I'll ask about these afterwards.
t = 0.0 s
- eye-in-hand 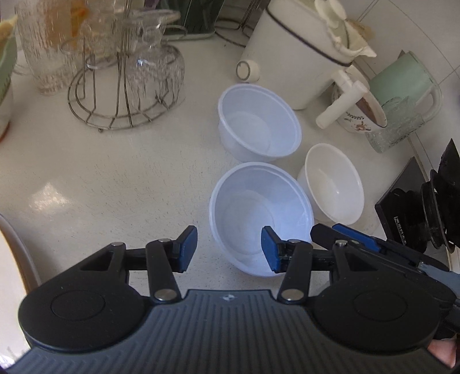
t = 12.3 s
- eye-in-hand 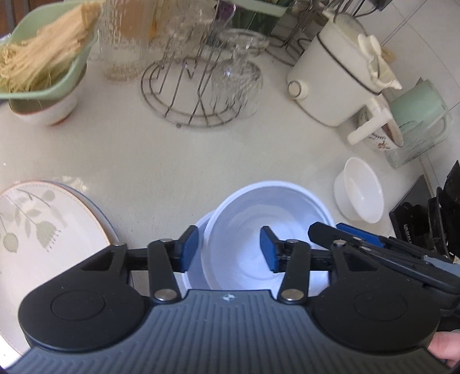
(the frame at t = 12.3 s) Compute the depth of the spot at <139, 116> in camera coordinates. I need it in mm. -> approx. 265 mm
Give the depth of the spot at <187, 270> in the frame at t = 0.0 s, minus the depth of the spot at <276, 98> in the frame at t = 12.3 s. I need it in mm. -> -179 mm
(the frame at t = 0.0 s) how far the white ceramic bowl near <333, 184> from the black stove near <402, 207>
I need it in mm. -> approx. 259 mm
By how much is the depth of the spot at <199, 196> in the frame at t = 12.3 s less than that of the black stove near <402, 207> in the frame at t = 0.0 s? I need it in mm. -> 129 mm
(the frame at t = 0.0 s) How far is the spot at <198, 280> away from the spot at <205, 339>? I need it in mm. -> approx. 173 mm
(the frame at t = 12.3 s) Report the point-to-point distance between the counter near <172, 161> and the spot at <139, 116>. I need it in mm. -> approx. 82 mm
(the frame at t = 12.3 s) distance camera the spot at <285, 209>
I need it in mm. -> approx. 202 mm
